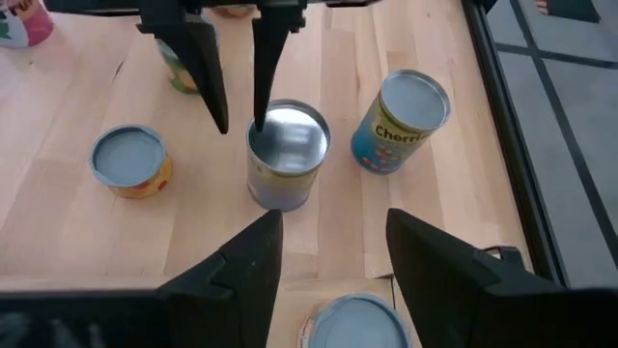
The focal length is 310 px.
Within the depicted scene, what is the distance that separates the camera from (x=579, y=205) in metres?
1.42

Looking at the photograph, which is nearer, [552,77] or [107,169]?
[107,169]

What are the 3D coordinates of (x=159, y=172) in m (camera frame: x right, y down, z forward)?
(-0.140, -0.001, 0.292)

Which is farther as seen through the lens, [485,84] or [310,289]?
[485,84]

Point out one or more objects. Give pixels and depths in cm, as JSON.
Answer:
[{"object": "low pineapple can", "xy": [130, 159], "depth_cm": 28.8}]

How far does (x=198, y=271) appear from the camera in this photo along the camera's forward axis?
0.06 metres

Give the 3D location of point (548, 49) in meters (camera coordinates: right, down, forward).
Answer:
(1.468, -0.757, 1.904)

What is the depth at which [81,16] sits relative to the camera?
0.38m

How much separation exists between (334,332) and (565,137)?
6.369 feet

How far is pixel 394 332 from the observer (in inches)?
7.68

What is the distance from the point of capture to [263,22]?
0.610 feet

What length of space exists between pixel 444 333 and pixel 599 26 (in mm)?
2989

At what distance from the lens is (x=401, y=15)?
1.596ft

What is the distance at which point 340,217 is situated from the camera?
0.33 meters

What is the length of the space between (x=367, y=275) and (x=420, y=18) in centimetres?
40.8

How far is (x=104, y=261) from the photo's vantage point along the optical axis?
27.2 cm

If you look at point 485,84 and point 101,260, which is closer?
point 101,260

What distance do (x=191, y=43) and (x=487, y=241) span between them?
0.35 meters
